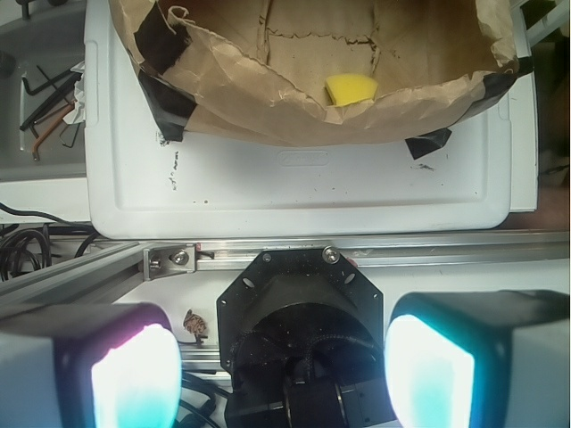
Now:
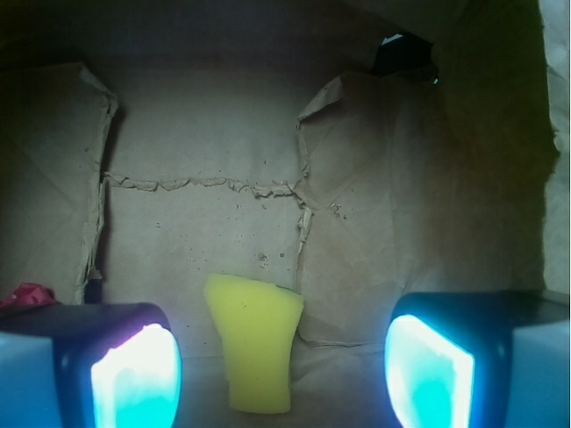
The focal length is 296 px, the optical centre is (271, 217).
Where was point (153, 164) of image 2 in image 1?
[291, 23]
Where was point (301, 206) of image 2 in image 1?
[373, 48]
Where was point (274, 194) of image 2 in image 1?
[358, 42]
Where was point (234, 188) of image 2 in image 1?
[335, 38]
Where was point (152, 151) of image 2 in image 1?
[290, 16]
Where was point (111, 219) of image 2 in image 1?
[269, 52]
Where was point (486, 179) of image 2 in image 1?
[474, 21]
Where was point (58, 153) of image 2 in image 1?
[240, 16]
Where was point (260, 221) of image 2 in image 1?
[349, 57]
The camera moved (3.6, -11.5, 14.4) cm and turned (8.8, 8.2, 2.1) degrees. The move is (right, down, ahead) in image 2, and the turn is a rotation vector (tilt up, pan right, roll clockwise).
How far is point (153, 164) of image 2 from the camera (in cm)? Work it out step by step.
Same point in image 1: (291, 23)
Lens distortion: too large to triangulate
Estimated depth ≈ 15.8 cm
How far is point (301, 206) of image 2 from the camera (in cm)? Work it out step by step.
Same point in image 1: (373, 48)
Lens distortion: too large to triangulate
Estimated depth ≈ 16.4 cm
